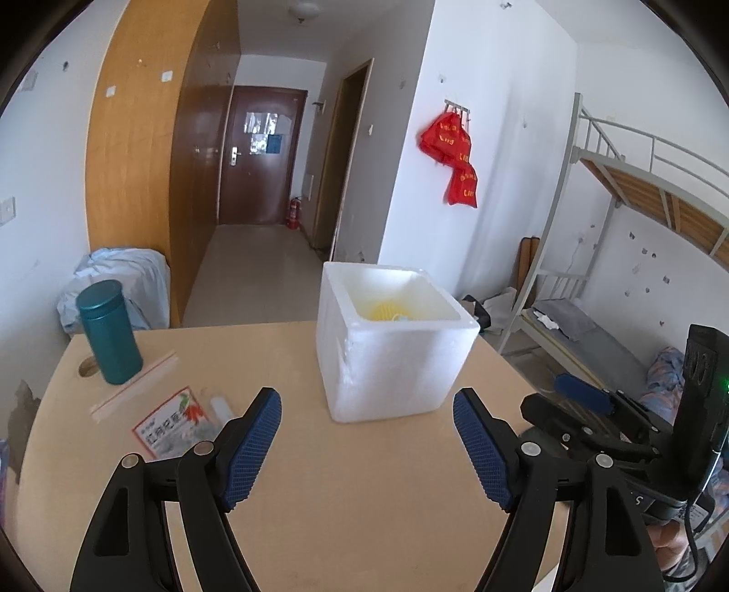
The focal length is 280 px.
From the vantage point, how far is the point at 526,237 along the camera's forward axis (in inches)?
83.77

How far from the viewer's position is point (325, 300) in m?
0.39

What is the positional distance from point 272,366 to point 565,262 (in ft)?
8.07

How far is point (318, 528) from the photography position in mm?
233

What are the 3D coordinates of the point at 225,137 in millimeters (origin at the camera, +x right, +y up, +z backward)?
(-1853, 2364, -2779)

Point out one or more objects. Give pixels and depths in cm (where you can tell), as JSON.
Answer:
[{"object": "bunk bed", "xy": [644, 192]}, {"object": "wooden table", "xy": [365, 492], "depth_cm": 28.1}, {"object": "red-printed packet", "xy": [178, 423], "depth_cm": 27.3}, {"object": "teal canister", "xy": [110, 337]}, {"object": "clear zip bag", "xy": [132, 378]}, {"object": "white foam box", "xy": [392, 346], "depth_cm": 30.1}]

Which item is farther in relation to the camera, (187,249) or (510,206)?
(510,206)

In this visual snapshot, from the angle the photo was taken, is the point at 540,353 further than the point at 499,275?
No

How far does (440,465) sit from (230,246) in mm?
3128

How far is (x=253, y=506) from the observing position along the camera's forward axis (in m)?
0.23

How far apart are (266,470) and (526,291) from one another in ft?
5.20

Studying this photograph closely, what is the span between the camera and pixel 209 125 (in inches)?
69.98

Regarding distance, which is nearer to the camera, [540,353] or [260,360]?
[260,360]

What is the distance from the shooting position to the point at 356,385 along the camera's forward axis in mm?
322

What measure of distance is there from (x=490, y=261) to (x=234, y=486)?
2358 millimetres

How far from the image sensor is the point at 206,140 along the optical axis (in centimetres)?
179.8

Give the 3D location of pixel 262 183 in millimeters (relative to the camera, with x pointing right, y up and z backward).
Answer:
(-1431, 1834, -3353)

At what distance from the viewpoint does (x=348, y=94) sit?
7.004 feet
